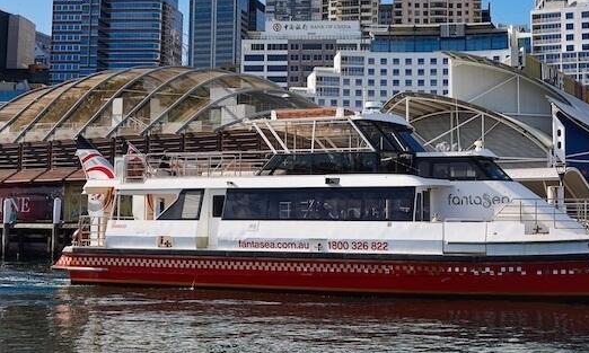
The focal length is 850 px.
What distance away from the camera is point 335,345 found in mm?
20491

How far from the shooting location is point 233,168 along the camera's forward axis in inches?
1295

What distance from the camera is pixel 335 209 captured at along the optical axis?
94.9ft

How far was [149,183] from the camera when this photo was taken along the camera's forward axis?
107ft

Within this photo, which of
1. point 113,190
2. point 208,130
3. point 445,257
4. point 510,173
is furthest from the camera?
point 208,130

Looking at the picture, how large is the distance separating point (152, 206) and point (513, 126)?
28.5 metres

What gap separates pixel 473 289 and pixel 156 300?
1038 cm

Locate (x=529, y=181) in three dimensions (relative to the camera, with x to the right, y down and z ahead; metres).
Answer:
(12.98, 0.27, 46.45)

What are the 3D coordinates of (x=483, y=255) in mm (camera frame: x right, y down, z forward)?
(5890, 2465, 26471)

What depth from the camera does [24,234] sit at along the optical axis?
177 ft

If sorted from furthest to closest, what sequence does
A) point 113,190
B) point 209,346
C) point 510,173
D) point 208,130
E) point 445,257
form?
point 208,130
point 510,173
point 113,190
point 445,257
point 209,346

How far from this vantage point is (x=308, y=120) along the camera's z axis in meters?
30.6

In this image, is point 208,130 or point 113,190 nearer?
point 113,190

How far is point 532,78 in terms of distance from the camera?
58.0m

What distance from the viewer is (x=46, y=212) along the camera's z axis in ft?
192

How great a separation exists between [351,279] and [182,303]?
549 centimetres

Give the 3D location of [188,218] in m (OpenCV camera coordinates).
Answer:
(-3.77, 1.48, 31.39)

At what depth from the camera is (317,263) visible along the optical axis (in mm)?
28681

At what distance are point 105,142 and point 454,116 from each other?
22.8 meters

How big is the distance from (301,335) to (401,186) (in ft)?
25.6

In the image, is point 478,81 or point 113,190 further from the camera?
point 478,81

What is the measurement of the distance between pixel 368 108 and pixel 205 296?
855 centimetres

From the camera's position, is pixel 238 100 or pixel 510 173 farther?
pixel 238 100
